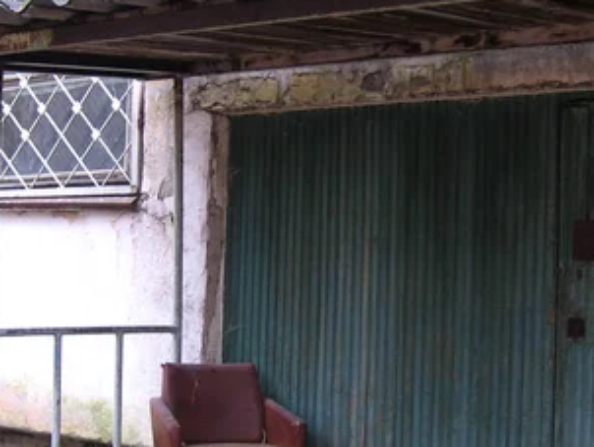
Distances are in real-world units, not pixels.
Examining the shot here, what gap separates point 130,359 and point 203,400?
2.74 ft

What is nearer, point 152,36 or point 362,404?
point 152,36

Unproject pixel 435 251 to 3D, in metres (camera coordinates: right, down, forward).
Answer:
(0.68, 0.14, 6.19)

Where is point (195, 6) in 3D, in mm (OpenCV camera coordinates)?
(-390, -833, 4892)

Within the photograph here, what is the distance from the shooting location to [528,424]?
583 cm

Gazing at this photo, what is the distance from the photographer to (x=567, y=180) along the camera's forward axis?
5.82m

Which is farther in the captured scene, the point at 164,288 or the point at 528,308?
the point at 164,288

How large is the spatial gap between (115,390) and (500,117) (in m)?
2.41

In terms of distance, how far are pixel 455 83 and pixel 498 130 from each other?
31 cm

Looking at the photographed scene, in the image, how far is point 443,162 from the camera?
619 centimetres

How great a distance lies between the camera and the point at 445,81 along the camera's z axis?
6.02m

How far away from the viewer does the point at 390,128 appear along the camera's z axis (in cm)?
637

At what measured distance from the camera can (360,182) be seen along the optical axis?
646 cm

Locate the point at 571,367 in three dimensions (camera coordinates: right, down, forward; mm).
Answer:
(1256, 657, 5760)

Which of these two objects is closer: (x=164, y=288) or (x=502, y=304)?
(x=502, y=304)

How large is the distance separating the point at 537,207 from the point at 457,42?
2.80 feet

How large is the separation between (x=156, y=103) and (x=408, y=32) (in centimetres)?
201

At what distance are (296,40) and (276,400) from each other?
198 centimetres

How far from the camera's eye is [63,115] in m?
7.85

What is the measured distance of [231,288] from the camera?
692 centimetres

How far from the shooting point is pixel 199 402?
6500 millimetres
